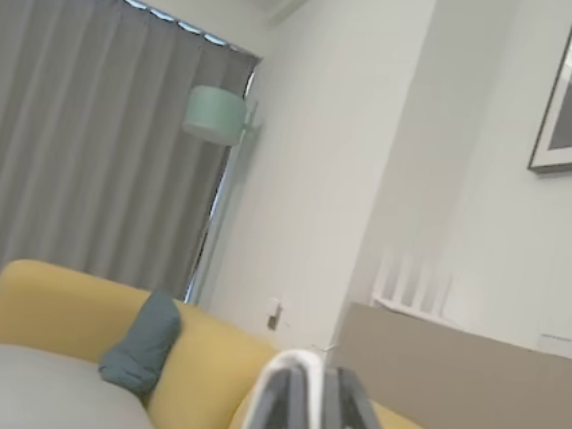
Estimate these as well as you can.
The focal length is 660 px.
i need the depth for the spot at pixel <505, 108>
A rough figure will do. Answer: 2.0 m
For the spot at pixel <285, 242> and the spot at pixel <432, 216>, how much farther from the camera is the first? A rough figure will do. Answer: 0.5 m
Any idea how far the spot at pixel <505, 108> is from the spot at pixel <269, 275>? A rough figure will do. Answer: 1.1 m
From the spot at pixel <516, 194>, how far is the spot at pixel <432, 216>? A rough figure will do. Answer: 0.3 m
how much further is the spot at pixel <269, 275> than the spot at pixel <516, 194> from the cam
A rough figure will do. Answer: 0.8 m
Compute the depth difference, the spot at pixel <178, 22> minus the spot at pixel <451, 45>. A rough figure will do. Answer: 1.7 m
